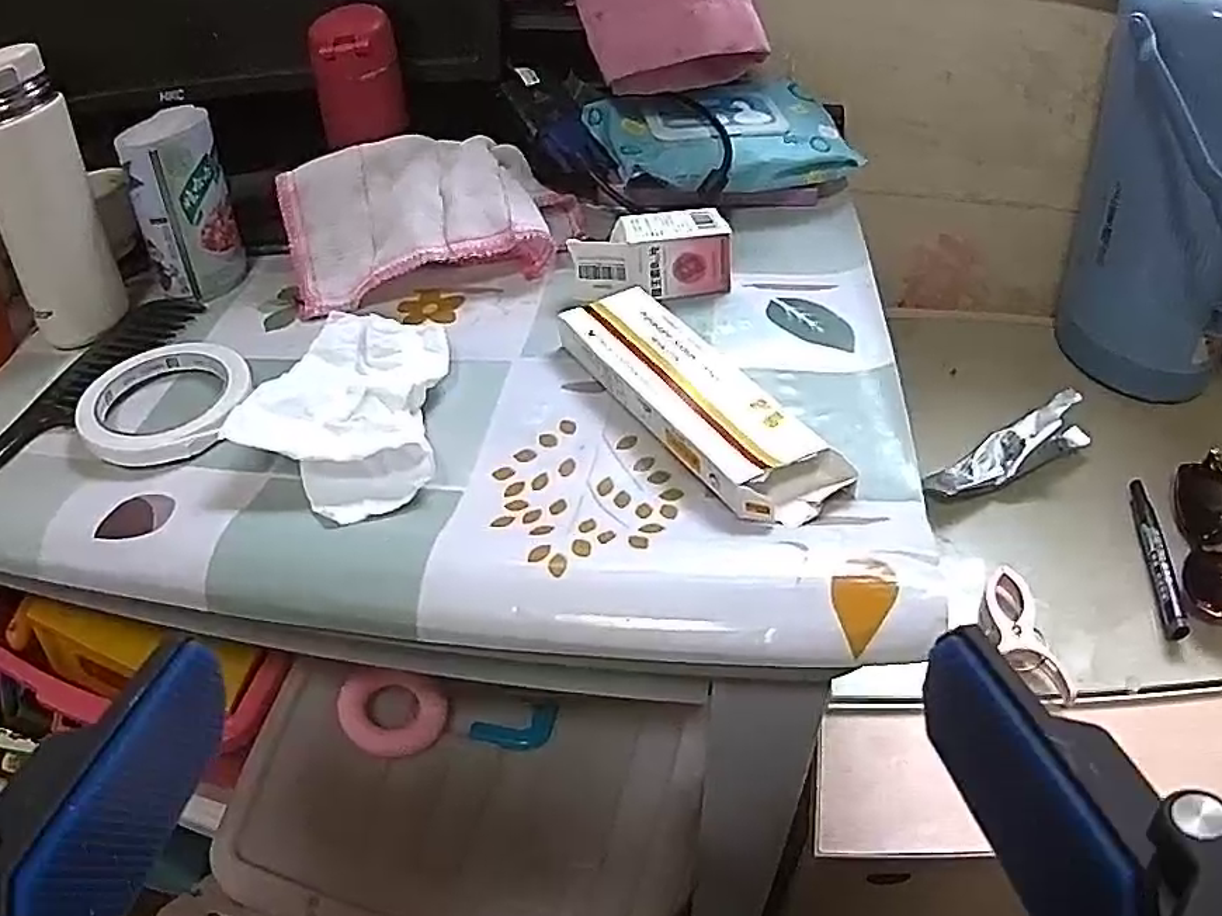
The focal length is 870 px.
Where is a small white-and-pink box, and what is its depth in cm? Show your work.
Position in the image: (663, 249)
Edge pixels: (569, 254), (732, 254)
Apparent size = 732 - 569 = 163 px
Real size ~ 9.2 cm
Distance = focal length * real size / apparent size = 870 * 9.2 / 163 = 49.1 cm
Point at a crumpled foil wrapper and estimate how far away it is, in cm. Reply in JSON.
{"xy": [1010, 455], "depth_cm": 53.2}
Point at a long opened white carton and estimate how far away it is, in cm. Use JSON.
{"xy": [698, 405], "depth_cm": 38.0}
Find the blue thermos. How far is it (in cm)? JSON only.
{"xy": [1200, 158], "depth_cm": 43.1}
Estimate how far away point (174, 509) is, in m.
0.377
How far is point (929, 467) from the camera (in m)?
0.560
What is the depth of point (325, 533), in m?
0.353
